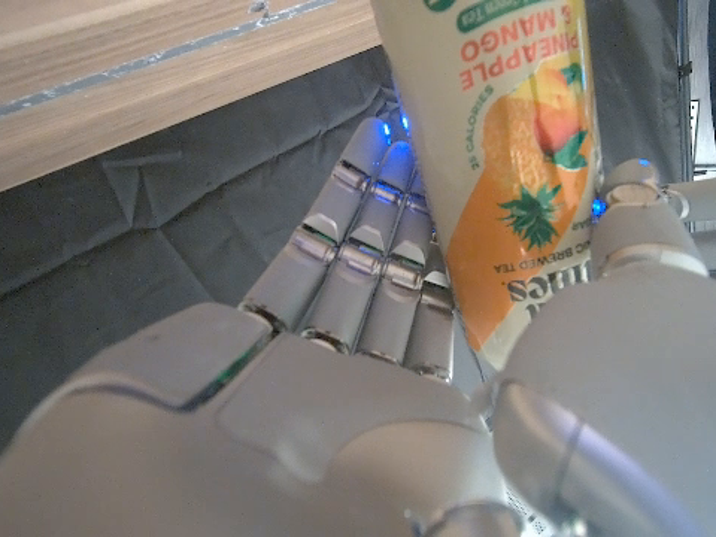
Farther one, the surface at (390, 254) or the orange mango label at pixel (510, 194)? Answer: The surface at (390, 254)
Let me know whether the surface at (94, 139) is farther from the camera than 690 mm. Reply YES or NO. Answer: NO
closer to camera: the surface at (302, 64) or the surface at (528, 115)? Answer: The surface at (528, 115)
